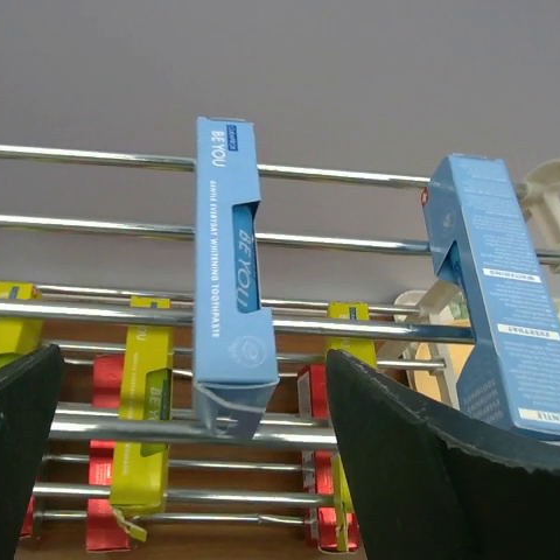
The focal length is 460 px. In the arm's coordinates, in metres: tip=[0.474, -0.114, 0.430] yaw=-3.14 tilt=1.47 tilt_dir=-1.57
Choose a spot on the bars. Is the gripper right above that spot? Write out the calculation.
Bars: pixel (70, 222)
Going straight down, the gripper lands at: (188, 404)
Gap right in the picture ≈ -0.070 m
Gap up in the picture ≈ 0.112 m
Picture right, in the arm's axes = (cos(yaw), sin(yaw)) = (cos(-3.14), sin(-3.14)) = (-1.000, -0.002)
Picture up, in the arm's axes = (-sin(yaw), cos(yaw)) = (0.002, -1.000)
Move = gap right × picture right + gap up × picture up = -0.070 × (-1.000, -0.002) + 0.112 × (0.002, -1.000) = (0.070, -0.112) m
Target = tip + move = (0.474, -0.114) + (0.070, -0.112) = (0.544, -0.226) m
Distance to move = √(0.070² + (-0.112)²) = 0.132 m
Lined up (within 0.02 m)? 0.132 ≥ 0.02, so no
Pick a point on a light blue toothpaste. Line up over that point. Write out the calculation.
Light blue toothpaste: pixel (233, 268)
Going straight down, the gripper lands at: (188, 404)
Gap right in the picture ≈ 0.017 m
Gap up in the picture ≈ 0.054 m
Picture right, in the arm's axes = (cos(yaw), sin(yaw)) = (cos(-3.14), sin(-3.14)) = (-1.000, -0.002)
Picture up, in the arm's axes = (-sin(yaw), cos(yaw)) = (0.002, -1.000)
Move = gap right × picture right + gap up × picture up = 0.017 × (-1.000, -0.002) + 0.054 × (0.002, -1.000) = (-0.017, -0.054) m
Target = tip + move = (0.474, -0.114) + (-0.017, -0.054) = (0.457, -0.168) m
Distance to move = √((-0.017)² + (-0.054)²) = 0.057 m
Already lined up (within 0.02 m)? 0.057 ≥ 0.02, so no
